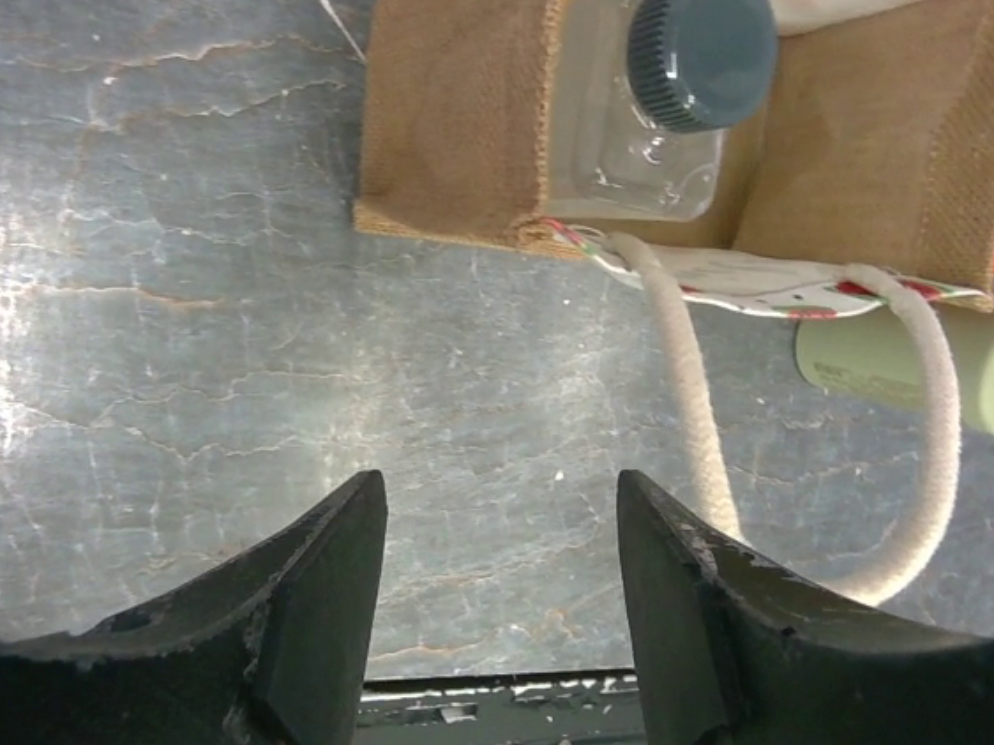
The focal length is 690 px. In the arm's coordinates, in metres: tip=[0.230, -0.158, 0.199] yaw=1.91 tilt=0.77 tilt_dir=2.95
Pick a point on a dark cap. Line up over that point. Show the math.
Dark cap: at (703, 29)
Going straight down, the gripper lands at: (318, 356)
Error right in the image ≈ 0.053 m
Error up in the image ≈ 0.098 m
Image right, in the arm's axes = (cos(yaw), sin(yaw)) = (cos(1.91), sin(1.91)) = (-0.333, 0.943)
Image up, in the arm's axes = (-sin(yaw), cos(yaw)) = (-0.943, -0.333)
Move = error right · image right + error up · image up = 0.053 · (-0.333, 0.943) + 0.098 · (-0.943, -0.333) = (-0.110, 0.017) m
Goal = tip + move = (0.230, -0.158) + (-0.110, 0.017) = (0.120, -0.141) m
Length of the move = √((-0.110)² + 0.017²) = 0.111 m
Already lined up (within 0.02 m)? 0.111 ≥ 0.02, so no
